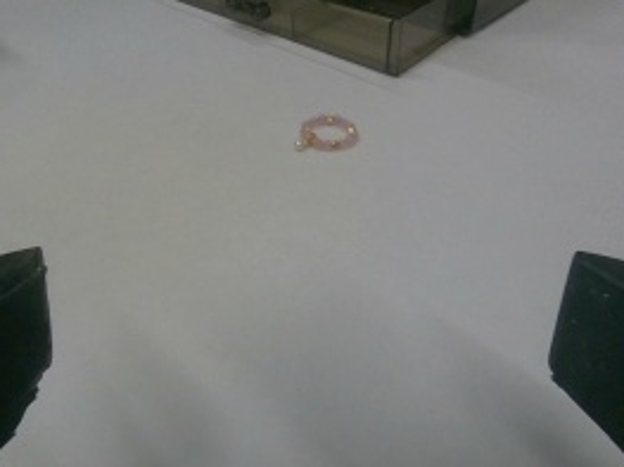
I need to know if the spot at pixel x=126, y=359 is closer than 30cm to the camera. yes
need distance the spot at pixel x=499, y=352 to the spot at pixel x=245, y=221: 10.1cm
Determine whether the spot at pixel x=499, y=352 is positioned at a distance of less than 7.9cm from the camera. no
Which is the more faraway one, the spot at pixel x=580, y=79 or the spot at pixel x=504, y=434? the spot at pixel x=580, y=79
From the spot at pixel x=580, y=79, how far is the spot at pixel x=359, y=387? 22.3cm
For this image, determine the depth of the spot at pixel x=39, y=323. 7.5cm
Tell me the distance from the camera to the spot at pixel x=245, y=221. 20.4cm
